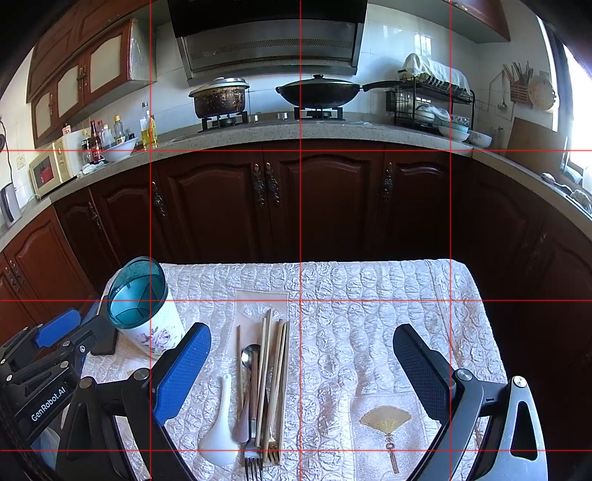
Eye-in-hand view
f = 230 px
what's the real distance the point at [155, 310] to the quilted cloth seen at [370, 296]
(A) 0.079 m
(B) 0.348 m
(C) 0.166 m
(B) 0.348 m

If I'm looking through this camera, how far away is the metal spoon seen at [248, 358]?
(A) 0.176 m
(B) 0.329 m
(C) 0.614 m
(B) 0.329 m

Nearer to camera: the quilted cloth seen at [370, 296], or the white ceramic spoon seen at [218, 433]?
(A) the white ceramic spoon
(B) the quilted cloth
(A) the white ceramic spoon

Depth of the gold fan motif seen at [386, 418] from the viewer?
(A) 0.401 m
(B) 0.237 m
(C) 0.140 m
(B) 0.237 m

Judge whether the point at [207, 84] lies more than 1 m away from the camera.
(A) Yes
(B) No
(B) No

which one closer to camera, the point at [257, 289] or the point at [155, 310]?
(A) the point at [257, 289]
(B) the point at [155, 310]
(B) the point at [155, 310]

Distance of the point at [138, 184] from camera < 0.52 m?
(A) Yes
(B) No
(B) No

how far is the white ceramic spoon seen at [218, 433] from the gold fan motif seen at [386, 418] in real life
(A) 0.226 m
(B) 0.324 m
(A) 0.226 m

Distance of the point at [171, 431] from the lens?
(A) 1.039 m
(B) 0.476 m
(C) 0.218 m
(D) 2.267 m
(C) 0.218 m

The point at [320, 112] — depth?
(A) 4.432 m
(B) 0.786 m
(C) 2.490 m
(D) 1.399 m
(B) 0.786 m

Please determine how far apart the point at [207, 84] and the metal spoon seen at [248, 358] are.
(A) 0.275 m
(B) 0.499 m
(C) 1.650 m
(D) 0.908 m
(D) 0.908 m

